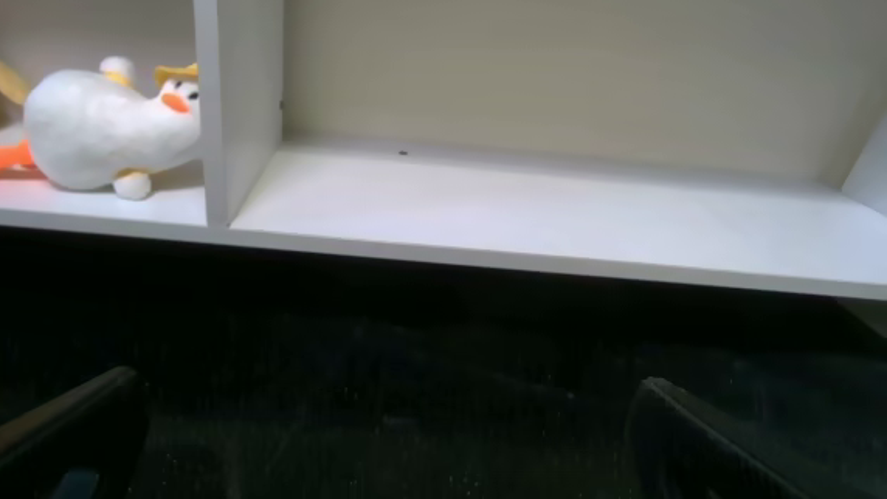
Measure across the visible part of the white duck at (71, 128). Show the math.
Real span ≈ 7.2 cm
Edge pixels: (65, 186), (77, 71)
Apparent span = √((77 - 65)² + (186 - 71)²) = 116 px
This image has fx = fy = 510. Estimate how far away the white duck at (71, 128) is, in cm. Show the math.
Distance from the camera = focal length · real span / apparent span = 510 · 7.2 / 116 = 31.7 cm
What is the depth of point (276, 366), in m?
0.334
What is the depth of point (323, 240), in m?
0.311
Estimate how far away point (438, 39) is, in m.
0.442
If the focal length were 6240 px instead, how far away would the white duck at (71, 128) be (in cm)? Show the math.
Distance from the camera = focal length · real span / apparent span = 6240 · 7.2 / 116 = 387.3 cm
